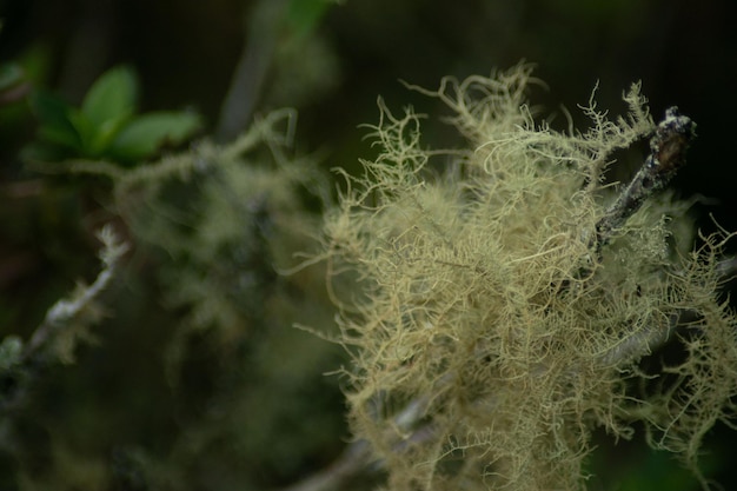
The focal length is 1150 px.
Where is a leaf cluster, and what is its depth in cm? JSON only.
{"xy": [105, 123], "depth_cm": 39.3}
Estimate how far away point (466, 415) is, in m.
0.331
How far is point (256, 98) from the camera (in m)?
0.469
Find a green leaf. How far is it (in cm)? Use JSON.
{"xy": [153, 133], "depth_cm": 38.9}
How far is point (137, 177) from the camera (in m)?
0.393
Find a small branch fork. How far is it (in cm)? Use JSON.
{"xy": [650, 173], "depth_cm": 29.1}
